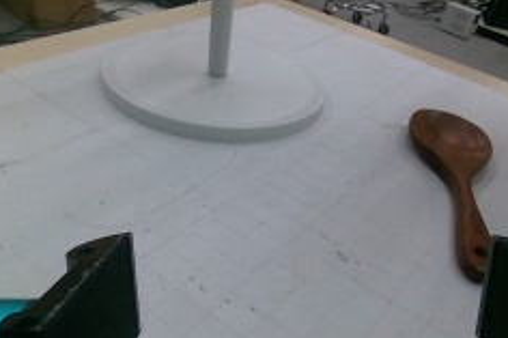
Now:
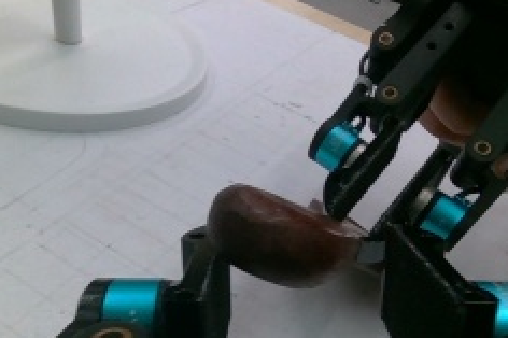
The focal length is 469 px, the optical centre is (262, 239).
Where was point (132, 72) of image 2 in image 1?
[268, 98]
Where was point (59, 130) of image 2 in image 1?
[217, 140]
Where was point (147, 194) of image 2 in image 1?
[286, 188]
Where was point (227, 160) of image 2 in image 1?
[345, 166]
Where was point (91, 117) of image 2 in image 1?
[241, 130]
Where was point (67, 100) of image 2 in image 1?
[223, 118]
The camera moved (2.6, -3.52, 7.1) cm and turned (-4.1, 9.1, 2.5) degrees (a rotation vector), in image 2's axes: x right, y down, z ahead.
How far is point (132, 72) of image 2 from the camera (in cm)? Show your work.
Match in image 1: (268, 98)
Lens distortion: small
Corrected for the turn = (268, 98) rotated by (4.1, -9.1, -2.5) degrees = (185, 60)
Disparity in x = 185 - 132 = 53 px
Pixels from centre = 185 - 262 = -77 px
Depth = (focal length * move right - pixels from centre * move ahead) / disparity = (469 * 2.6 - (-77) * 7.1) / 53 = (1219.4 - (-546.7)) / 53 = 1766.1 / 53 = 33.3 cm
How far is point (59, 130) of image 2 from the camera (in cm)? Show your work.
Match in image 1: (217, 140)
Lens distortion: small
Corrected for the turn = (217, 140) rotated by (4.1, -9.1, -2.5) degrees = (133, 105)
Disparity in x = 133 - 59 = 74 px
Pixels from centre = 133 - 262 = -129 px
Depth = (focal length * move right - pixels from centre * move ahead) / disparity = (469 * 2.6 - (-129) * 7.1) / 74 = (1219.4 - (-915.9)) / 74 = 2135.3 / 74 = 28.9 cm
